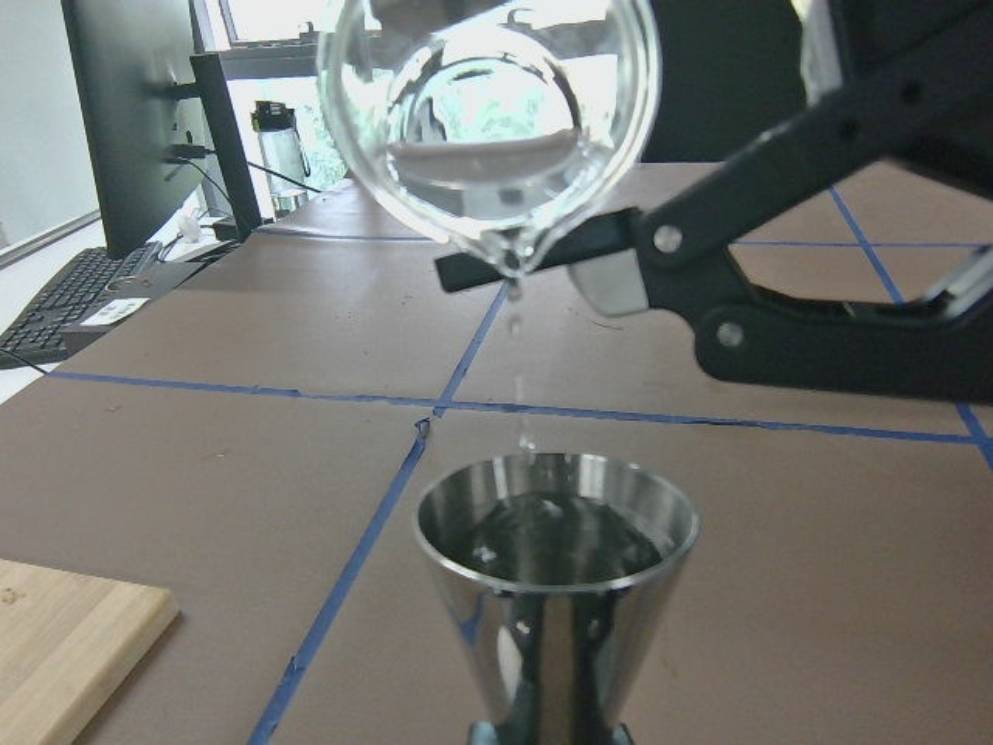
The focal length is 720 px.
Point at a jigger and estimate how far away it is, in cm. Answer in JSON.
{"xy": [556, 644], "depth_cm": 16.2}
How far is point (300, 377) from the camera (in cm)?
65.4
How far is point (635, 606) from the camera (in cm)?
16.3
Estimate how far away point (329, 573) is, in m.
0.44
